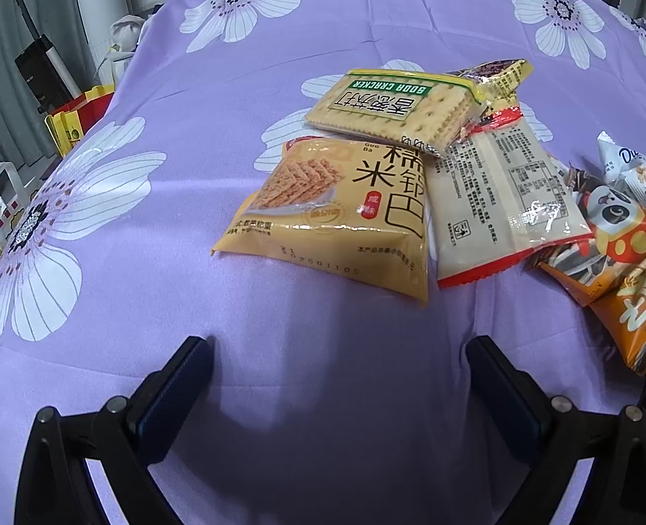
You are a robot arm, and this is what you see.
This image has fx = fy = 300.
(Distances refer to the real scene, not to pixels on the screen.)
The estimated distance from the spot at pixel (240, 81) to the spot at pixel (498, 177) is 25.1 cm.
The distance from the spot at pixel (551, 383) to the spot at pixel (565, 151) is 19.7 cm.
Comparing how far the spot at pixel (324, 456) and the spot at pixel (498, 177) are from the camera, the farther is the spot at pixel (498, 177).
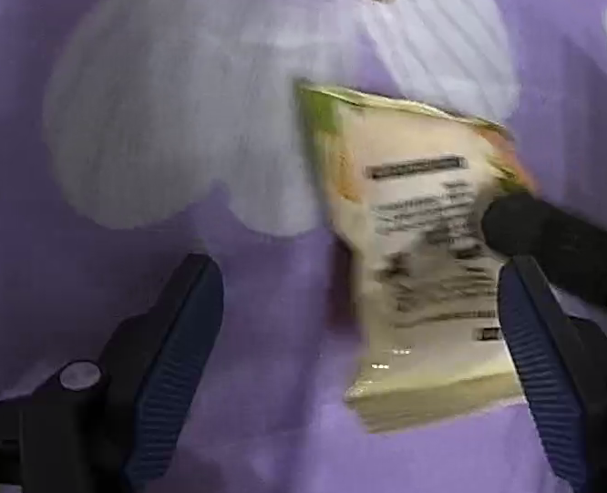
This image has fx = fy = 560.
The estimated distance from the spot at pixel (156, 120) to the spot at pixel (371, 472) is 10.6 cm.
The distance from the spot at pixel (133, 371) to the spot at pixel (363, 171) is 7.7 cm.
Comparing how far the spot at pixel (133, 371) and the spot at pixel (409, 436) are from the camera, the farther is the spot at pixel (409, 436).
